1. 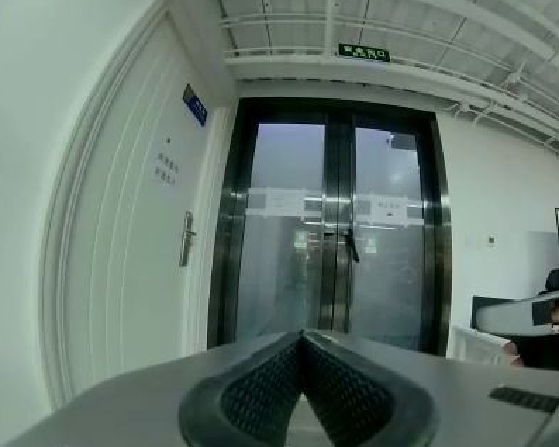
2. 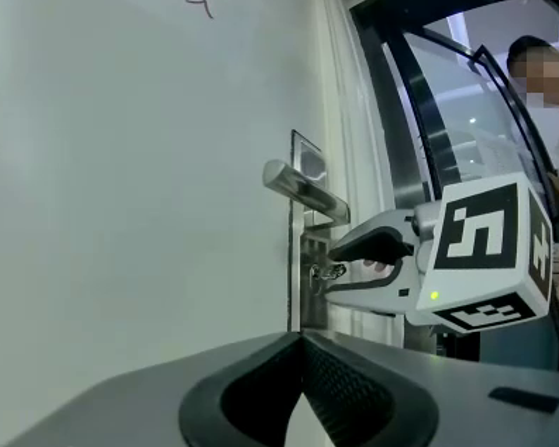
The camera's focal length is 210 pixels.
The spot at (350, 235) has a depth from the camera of 0.22 m.
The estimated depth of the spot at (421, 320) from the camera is 0.12 m.
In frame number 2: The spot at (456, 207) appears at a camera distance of 0.11 m.
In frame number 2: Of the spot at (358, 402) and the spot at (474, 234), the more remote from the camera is the spot at (474, 234).
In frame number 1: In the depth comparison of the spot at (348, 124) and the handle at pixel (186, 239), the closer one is the handle at pixel (186, 239).
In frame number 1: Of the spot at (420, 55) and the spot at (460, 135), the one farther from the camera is the spot at (460, 135).
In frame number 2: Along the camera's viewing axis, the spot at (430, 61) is 0.62 m out.
